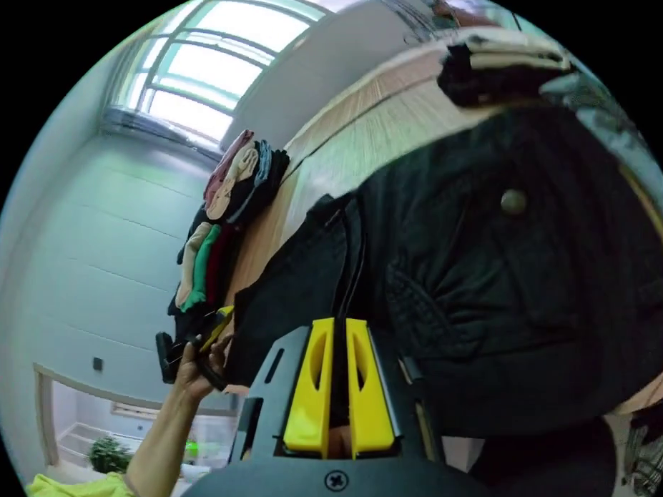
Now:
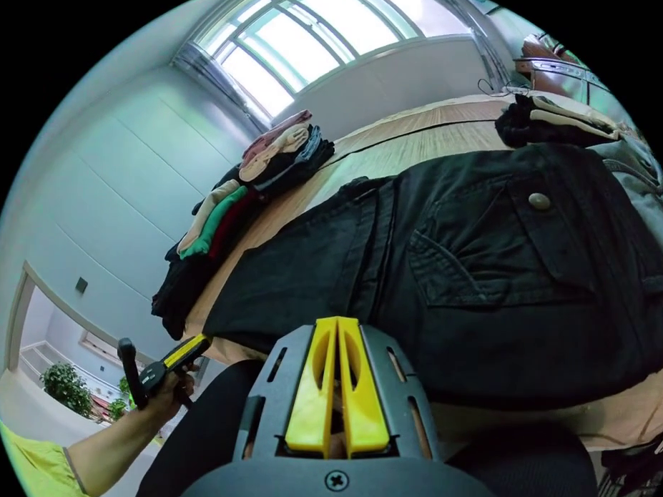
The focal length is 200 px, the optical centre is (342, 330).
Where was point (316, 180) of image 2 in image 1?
[282, 197]
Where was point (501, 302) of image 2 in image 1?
[479, 349]
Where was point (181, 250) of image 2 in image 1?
[180, 304]
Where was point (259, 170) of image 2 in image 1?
[225, 205]
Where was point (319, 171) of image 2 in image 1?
[281, 186]
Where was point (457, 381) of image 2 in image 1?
[445, 426]
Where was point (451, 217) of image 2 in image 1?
[422, 244]
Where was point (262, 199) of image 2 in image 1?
[238, 229]
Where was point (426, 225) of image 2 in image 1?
[399, 258]
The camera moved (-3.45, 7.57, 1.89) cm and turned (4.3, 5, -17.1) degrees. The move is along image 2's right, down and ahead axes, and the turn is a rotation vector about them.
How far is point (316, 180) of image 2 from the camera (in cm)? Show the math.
Same point in image 1: (282, 197)
Lens distortion: too large to triangulate
Depth by eye ≈ 66.6 cm
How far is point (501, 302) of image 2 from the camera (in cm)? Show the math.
Same point in image 1: (479, 349)
Lens distortion: too large to triangulate
Depth by eye ≈ 12.2 cm
